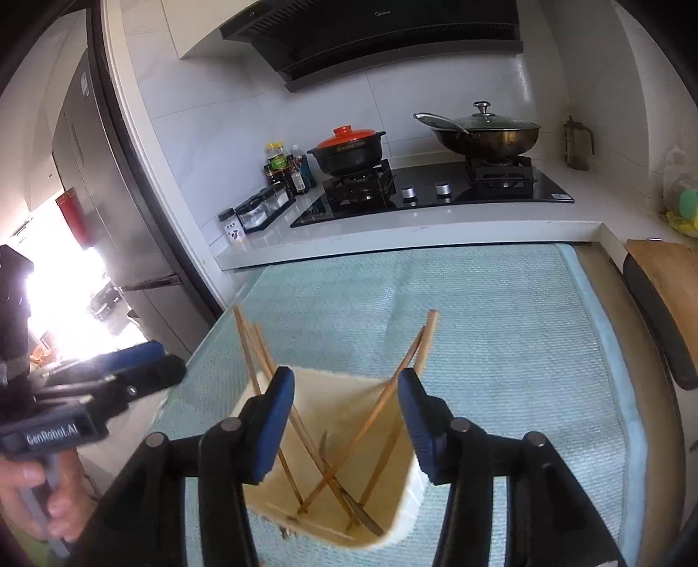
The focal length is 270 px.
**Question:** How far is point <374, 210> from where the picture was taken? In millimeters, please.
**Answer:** 639 mm

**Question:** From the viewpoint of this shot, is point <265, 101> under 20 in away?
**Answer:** no

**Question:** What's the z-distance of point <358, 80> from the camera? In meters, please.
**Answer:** 0.752 m

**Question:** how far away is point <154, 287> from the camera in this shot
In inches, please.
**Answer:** 37.1 in

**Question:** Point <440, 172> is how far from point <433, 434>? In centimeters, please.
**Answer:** 87.4 cm

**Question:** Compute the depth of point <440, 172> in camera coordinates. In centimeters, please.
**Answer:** 75.8 cm

